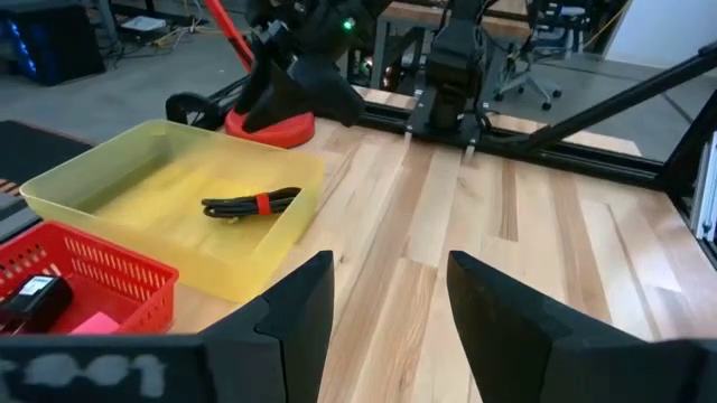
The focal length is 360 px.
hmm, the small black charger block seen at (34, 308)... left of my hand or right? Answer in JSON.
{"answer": "left"}
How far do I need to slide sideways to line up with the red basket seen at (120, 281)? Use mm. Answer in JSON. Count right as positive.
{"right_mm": -228}
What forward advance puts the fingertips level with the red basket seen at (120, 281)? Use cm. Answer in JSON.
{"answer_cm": 18.5}
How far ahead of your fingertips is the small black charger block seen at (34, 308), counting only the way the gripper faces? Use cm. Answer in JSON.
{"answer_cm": 14.3}
